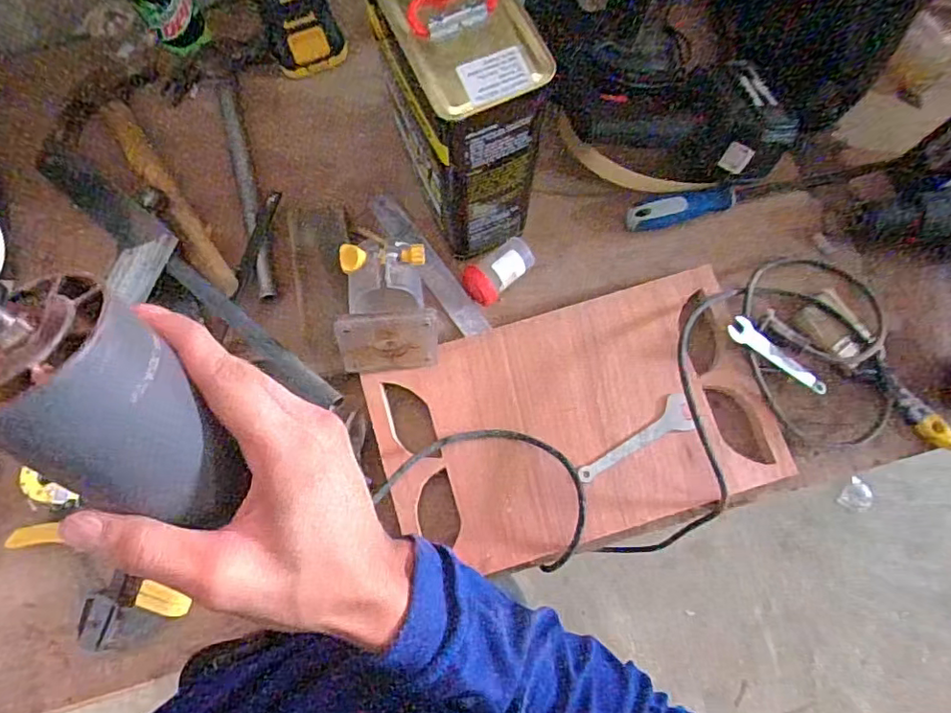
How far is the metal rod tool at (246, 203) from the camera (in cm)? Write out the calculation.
Edges: (225, 81), (271, 300)
True span parallel to the image plane: about 24.6 cm
Span in the image = sqrt((271 - 225)^2 + (300 - 81)^2) = 224 px
Focal length: about 560 px
Distance from the camera = focal length * true span / span in the image = 560 * 24.6 / 224 = 61.5 cm
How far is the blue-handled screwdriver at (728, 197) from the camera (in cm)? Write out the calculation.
Edges: (625, 220), (892, 166)
True span parallel to the image plane: about 29.2 cm
Span in the image = sqrt((892 - 625)^2 + (220 - 166)^2) = 272 px
Distance from the camera = focal length * true span / span in the image = 560 * 29.2 / 272 = 60.1 cm
